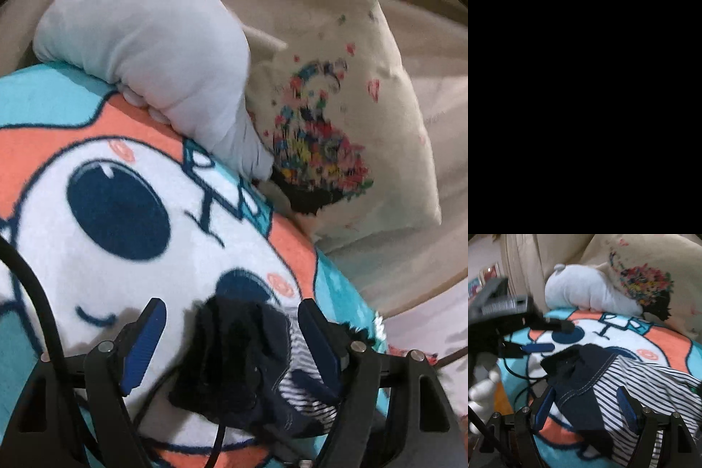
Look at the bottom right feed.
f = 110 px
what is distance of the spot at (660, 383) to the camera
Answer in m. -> about 0.122m
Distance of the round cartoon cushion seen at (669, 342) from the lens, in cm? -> about 20.2cm
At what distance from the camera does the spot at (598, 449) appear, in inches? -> about 3.3in
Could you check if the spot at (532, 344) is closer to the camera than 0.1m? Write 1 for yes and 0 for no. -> 0
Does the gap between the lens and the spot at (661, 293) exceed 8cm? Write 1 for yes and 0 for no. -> 1
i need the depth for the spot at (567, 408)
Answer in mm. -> about 115mm
